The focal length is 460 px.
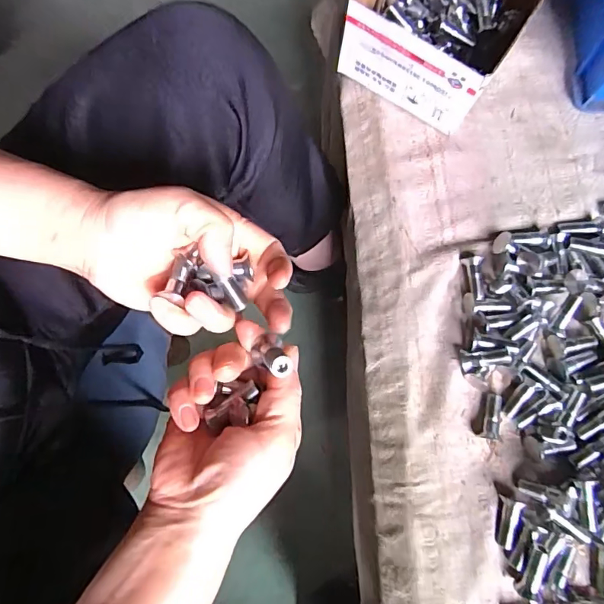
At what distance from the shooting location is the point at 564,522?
0.34 metres

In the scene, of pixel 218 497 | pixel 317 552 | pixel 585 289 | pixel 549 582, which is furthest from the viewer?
pixel 317 552

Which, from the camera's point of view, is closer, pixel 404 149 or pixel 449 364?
pixel 449 364

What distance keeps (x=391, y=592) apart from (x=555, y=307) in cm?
25.8

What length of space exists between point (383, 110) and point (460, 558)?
14.83 inches

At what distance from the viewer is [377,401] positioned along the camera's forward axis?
1.276ft

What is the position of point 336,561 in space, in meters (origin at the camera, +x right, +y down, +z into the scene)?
(0.043, 0.331, 0.609)

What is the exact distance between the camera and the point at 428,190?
0.41 m

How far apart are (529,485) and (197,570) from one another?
9.86 inches

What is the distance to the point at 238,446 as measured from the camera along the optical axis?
0.783ft

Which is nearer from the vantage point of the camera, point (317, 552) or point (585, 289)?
point (585, 289)

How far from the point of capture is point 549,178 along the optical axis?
410mm

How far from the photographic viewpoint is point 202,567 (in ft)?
0.76

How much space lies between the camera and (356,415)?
1.726 feet

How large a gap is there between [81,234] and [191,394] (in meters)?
0.11

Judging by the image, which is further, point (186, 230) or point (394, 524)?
point (394, 524)

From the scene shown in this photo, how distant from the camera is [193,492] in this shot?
23.6 cm

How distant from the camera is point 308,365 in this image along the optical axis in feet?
2.32

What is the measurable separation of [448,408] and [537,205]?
0.652ft

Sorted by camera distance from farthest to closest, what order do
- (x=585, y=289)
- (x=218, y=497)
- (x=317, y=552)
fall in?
(x=317, y=552) > (x=585, y=289) > (x=218, y=497)

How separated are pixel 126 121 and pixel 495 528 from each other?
39.1 cm

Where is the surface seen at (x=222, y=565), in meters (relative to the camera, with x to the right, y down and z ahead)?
(-0.041, 0.134, 0.242)

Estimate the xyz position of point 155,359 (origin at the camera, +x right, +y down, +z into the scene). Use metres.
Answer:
(-0.161, 0.062, 0.505)
